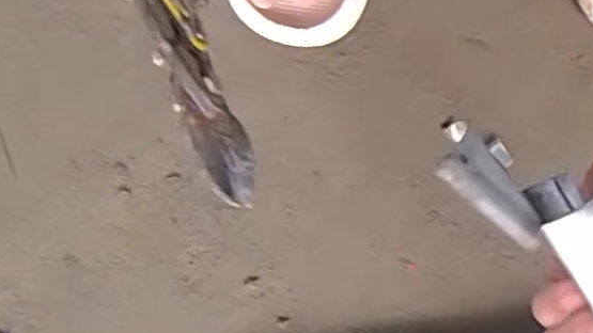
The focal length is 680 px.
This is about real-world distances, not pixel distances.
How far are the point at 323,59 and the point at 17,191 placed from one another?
0.243m

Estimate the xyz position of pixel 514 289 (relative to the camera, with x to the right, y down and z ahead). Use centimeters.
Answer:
(15.4, 8.7, 45.6)

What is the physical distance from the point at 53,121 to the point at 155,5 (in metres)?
0.259

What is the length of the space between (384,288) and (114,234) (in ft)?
0.660

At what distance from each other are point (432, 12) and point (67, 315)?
350 mm

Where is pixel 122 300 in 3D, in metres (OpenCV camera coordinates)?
(-0.123, 0.098, 0.508)

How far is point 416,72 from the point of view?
50.5 centimetres

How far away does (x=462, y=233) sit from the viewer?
473 mm

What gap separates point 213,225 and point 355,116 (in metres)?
0.132

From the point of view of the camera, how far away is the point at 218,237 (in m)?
0.504

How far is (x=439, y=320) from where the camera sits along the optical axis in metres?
0.464

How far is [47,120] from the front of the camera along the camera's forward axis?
534 mm

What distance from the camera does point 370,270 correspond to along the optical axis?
0.484 m

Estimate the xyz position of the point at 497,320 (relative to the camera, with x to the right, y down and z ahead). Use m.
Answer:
(0.141, 0.108, 0.454)

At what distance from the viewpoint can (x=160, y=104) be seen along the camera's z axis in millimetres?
518

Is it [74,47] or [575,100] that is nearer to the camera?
[575,100]

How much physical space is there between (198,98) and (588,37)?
0.323 meters

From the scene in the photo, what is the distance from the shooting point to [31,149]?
1.742 feet

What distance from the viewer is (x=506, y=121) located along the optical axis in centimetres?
48.4
